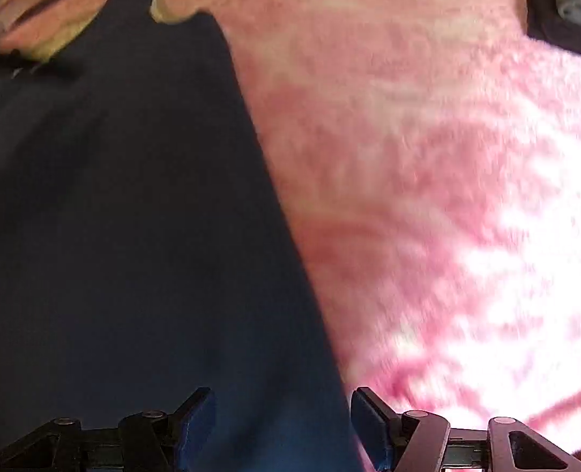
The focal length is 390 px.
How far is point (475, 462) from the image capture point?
0.244 feet

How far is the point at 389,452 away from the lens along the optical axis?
0.280 ft

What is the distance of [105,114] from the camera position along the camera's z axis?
1.174 ft

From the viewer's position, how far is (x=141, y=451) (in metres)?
0.070

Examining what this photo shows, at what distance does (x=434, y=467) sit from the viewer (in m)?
0.064

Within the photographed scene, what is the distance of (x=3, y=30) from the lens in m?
0.530

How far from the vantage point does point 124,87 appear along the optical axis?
369 millimetres

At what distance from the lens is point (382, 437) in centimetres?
9.0
